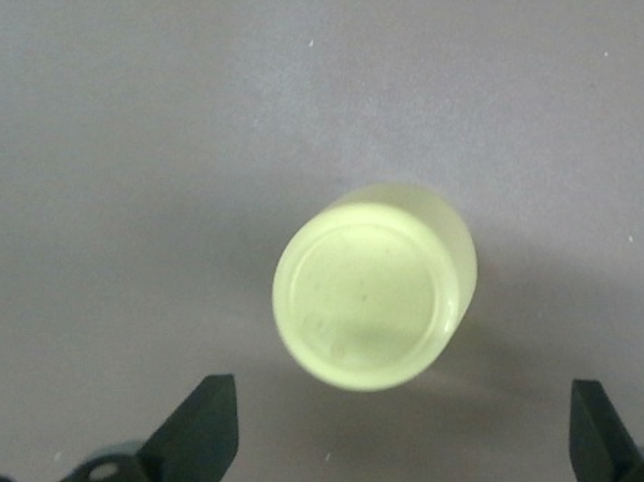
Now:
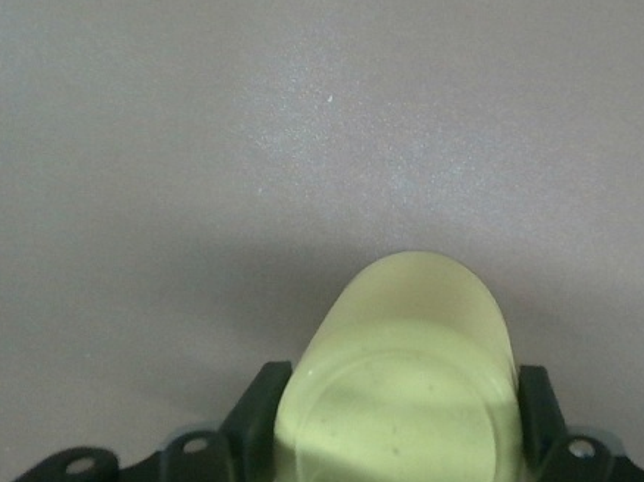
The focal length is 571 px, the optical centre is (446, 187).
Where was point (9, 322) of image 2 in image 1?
[54, 237]
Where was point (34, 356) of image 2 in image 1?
[76, 264]
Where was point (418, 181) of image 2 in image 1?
[387, 110]
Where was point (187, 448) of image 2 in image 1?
on the gripper
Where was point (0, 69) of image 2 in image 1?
[31, 27]
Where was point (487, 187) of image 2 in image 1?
[445, 113]
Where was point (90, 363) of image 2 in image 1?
[122, 269]
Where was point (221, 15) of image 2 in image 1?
out of view
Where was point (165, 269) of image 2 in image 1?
[179, 190]
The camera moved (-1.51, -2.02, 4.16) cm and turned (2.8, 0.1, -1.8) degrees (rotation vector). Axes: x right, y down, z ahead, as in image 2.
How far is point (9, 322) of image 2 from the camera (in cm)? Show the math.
In image 1: (54, 237)
Lens distortion: small
With the camera's turn undone = (54, 237) rotated by (-2.8, -0.1, 1.8) degrees = (49, 253)
Shift in y = 253 - 322 = -69 px
Pixels from centre = 253 - 187 = 66 px
Depth = (focal length * move down - pixels from centre * move ahead) / shift = (571 * (-2.02) - 66 * 4.16) / (-69) = (-1153.42 - 274.56) / (-69) = -1427.98 / (-69) = 20.7 cm
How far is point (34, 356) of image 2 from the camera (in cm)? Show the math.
In image 1: (76, 264)
Lens distortion: small
With the camera's turn undone = (76, 264) rotated by (-2.8, -0.1, 1.8) degrees = (69, 281)
Shift in y = 281 - 356 = -75 px
Pixels from centre = 281 - 187 = 94 px
Depth = (focal length * move down - pixels from centre * move ahead) / shift = (571 * (-2.02) - 94 * 4.16) / (-75) = (-1153.42 - 391.04) / (-75) = -1544.46 / (-75) = 20.6 cm
